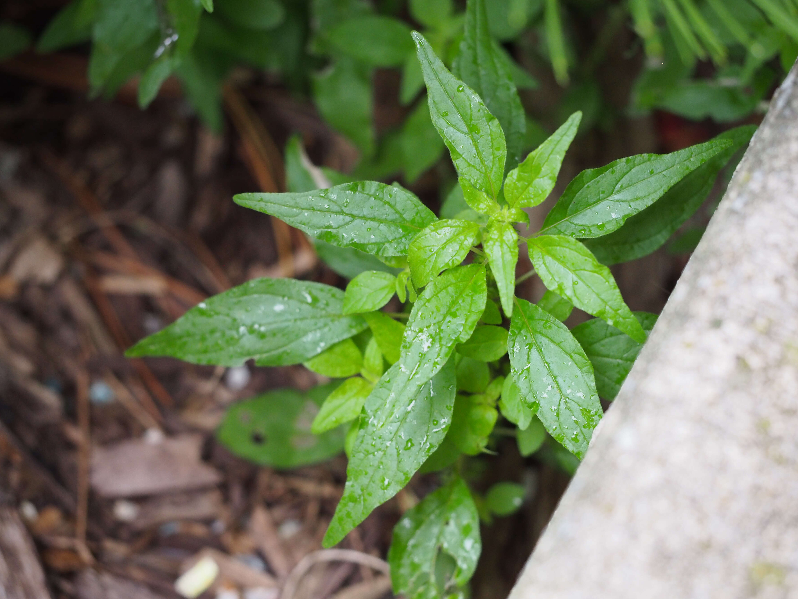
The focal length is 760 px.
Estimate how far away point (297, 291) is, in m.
0.185
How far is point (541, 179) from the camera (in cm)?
15.8
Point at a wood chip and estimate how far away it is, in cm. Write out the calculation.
Position in the image: (150, 468)
Edge pixels: (92, 471), (212, 468)
Span in the image = √((212 - 92)² + (471 - 468)²) = 120 px
Actual span ≈ 4.5 cm
Distance = focal length × actual span / span in the image = 760 × 4.5 / 120 = 28.5 cm
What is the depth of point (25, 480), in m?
0.266
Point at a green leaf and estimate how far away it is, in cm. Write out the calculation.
Position in the image: (257, 324)
Edge pixels: (125, 353), (360, 317)
Span in the image = √((360 - 125)² + (353 - 317)²) = 238 px
Actual span ≈ 5.8 cm
Distance = focal length × actual span / span in the image = 760 × 5.8 / 238 = 18.5 cm
